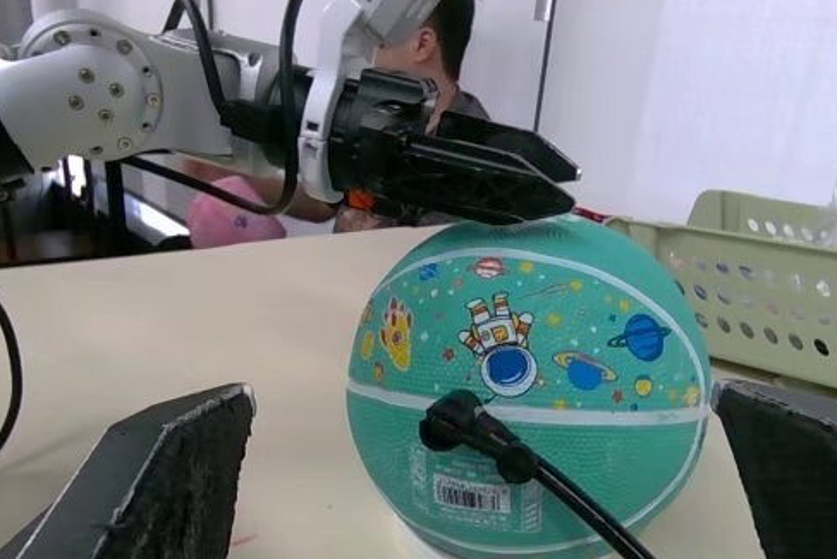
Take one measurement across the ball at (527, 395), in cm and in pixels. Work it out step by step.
Actual size ~ 15.9 cm
Edges: (348, 410), (709, 381)
Size in pixels = sqrt((709 - 348)**2 + (410 - 381)**2) = 362 px
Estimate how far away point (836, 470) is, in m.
0.073
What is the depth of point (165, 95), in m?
0.302
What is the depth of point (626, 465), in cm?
26.8
